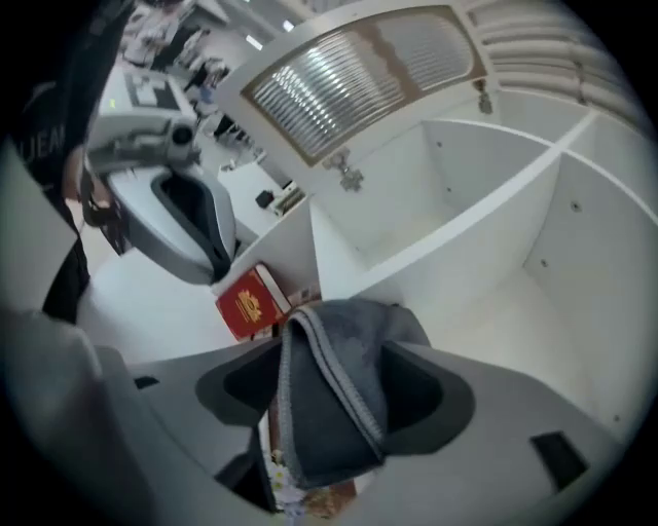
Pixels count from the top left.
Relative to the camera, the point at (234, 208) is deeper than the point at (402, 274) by 76 centimetres.
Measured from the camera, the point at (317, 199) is 34 centimetres away.
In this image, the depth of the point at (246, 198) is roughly 104 centimetres.
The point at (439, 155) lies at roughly 28 centimetres from the camera.
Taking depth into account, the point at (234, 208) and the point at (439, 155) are 106 centimetres apart.
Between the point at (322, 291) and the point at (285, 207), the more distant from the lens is the point at (285, 207).
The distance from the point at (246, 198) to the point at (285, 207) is 49 centimetres.
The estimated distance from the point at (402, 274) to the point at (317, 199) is 28 centimetres.
